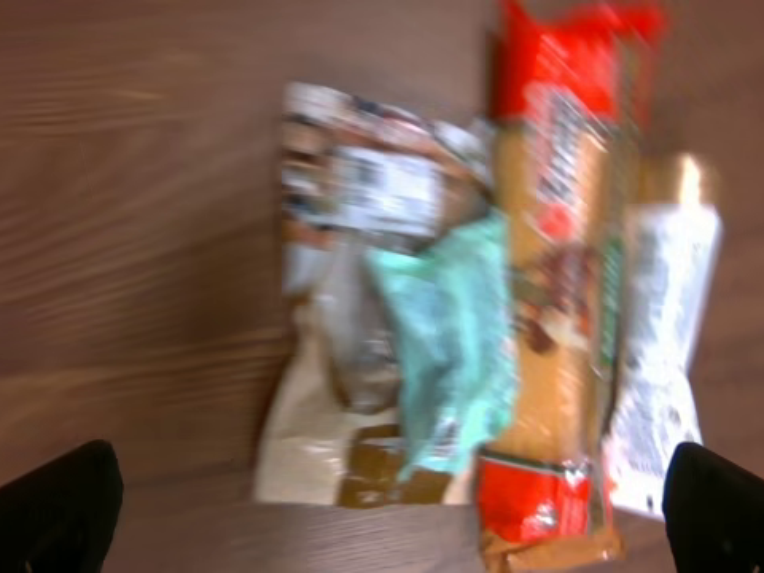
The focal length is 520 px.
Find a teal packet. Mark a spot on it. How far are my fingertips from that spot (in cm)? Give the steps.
Where the fingertips would meet: at (381, 471), depth ≈ 9.5 cm
Teal packet: at (441, 287), depth ≈ 25.1 cm
Forward = object depth - fingertip depth = 25.1 - 9.5 = 15.6 cm
Right of the fingertips ≈ 2.8 cm
Down from the fingertips ≈ -3.4 cm
Straight-line distance = √(forward² + right² + down²) = √(15.6² + 2.8² + (-3.4)²) = 16.2 cm
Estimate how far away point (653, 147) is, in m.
0.310
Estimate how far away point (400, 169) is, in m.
0.259
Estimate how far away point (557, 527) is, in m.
0.283
